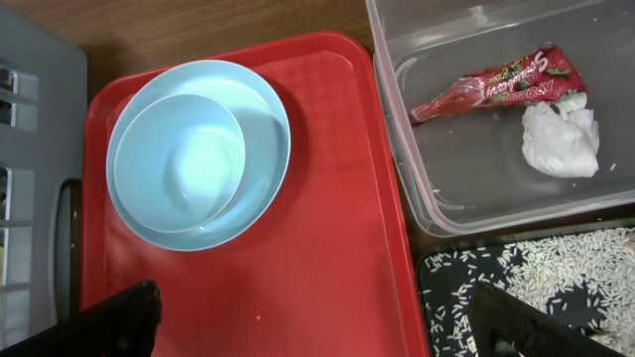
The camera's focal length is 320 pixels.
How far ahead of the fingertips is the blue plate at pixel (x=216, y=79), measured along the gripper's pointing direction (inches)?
approx. 10.2in

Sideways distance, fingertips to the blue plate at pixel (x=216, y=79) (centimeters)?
9.9cm left

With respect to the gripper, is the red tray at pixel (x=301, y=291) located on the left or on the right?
left

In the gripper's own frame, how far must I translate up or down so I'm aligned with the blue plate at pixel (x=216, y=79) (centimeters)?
2.7cm up

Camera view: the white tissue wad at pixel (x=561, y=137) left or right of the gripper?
right

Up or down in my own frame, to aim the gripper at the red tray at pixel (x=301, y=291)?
down

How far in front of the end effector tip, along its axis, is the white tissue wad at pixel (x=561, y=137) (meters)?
approx. 0.153m

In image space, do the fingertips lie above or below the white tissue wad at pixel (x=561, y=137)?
below

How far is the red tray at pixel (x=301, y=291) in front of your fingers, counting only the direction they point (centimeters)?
approx. 13.6cm

